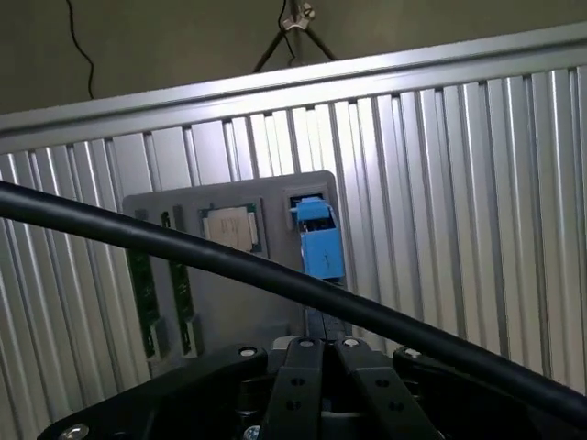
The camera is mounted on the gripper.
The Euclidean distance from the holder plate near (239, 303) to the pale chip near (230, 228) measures 3 inches.
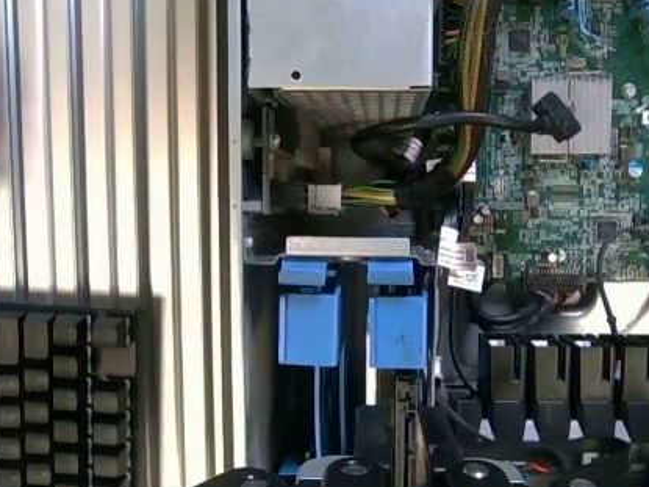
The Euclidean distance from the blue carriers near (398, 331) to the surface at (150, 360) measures 9 inches.
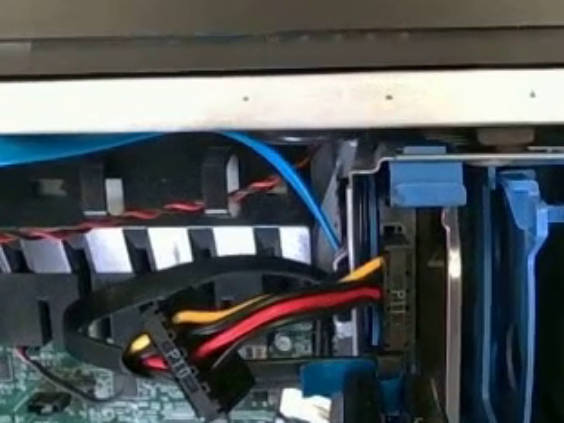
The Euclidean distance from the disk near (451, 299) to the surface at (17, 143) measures 4 inches.
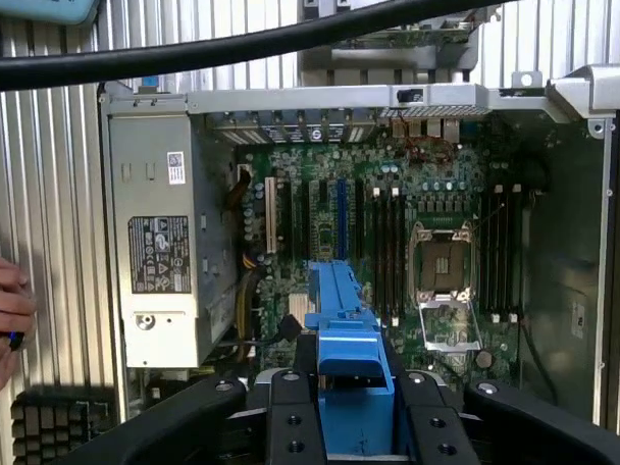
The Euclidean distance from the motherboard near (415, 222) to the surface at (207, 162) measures 10 inches.
